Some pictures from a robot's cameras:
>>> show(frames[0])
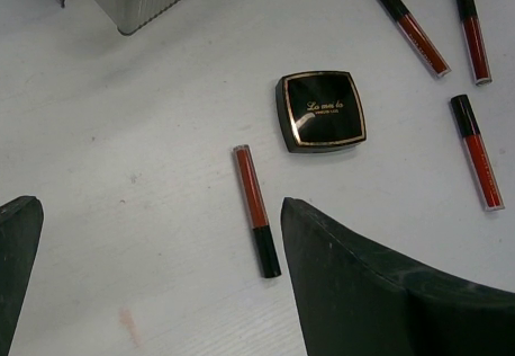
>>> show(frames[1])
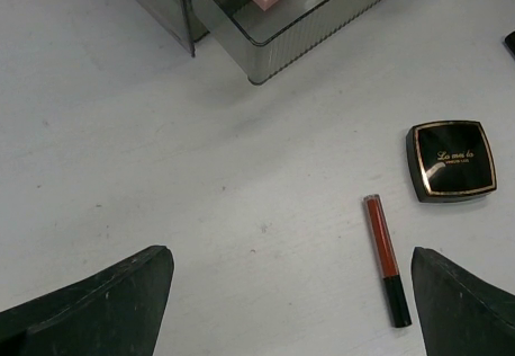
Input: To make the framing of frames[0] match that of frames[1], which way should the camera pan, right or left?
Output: Left.
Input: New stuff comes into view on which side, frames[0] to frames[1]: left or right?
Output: Left.
